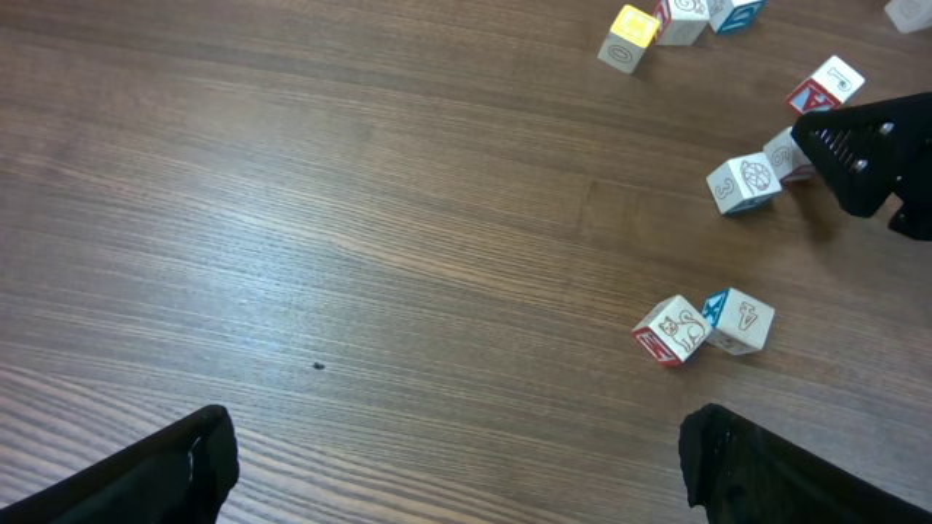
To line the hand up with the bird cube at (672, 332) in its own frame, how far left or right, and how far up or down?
Right: 124 millimetres / down: 90 millimetres.
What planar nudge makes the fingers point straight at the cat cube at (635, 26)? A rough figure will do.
Right: 125 millimetres / up: 77 millimetres.
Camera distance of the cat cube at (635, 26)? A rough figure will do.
Approx. 346 millimetres.
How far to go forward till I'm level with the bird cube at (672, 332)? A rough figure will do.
Approx. 167 millimetres.
